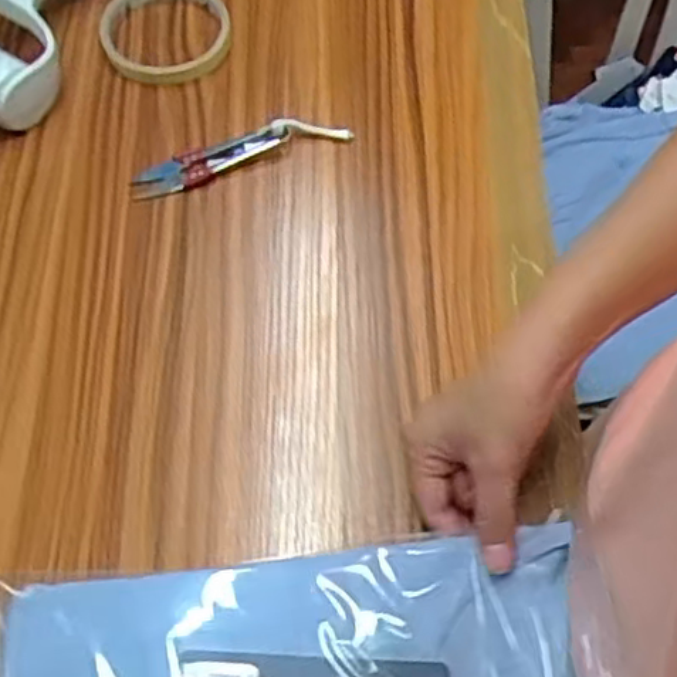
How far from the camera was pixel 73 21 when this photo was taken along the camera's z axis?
0.593m

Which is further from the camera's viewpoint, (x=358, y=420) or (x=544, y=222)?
(x=544, y=222)

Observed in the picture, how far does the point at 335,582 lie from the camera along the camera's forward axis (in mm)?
412

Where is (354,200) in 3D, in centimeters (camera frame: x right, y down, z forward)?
(1.0, -8.6, 55.1)

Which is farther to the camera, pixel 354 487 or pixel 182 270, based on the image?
pixel 182 270

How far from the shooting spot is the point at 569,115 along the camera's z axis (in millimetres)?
1102

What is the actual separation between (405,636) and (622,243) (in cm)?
20.3

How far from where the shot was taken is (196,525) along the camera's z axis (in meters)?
0.455

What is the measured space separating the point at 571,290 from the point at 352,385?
14.8cm

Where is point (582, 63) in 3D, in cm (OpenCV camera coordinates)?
(54.9, -61.8, 193.9)

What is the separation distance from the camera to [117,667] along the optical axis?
39.1cm

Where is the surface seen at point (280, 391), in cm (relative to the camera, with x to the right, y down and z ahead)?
(-3.2, 2.9, 49.3)

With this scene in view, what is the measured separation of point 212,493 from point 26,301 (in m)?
0.177

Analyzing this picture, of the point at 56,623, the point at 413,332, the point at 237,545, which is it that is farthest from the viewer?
the point at 413,332

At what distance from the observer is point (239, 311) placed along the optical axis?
520 millimetres

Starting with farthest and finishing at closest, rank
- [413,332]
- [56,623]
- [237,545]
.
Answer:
[413,332]
[237,545]
[56,623]

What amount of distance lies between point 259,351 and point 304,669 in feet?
0.594

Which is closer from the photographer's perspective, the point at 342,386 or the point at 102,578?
the point at 102,578

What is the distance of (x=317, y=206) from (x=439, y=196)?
0.257 feet

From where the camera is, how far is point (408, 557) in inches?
16.52

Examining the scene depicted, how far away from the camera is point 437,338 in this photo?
50.2 cm

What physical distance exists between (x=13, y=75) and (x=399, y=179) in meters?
0.240

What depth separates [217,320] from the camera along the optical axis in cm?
51.8
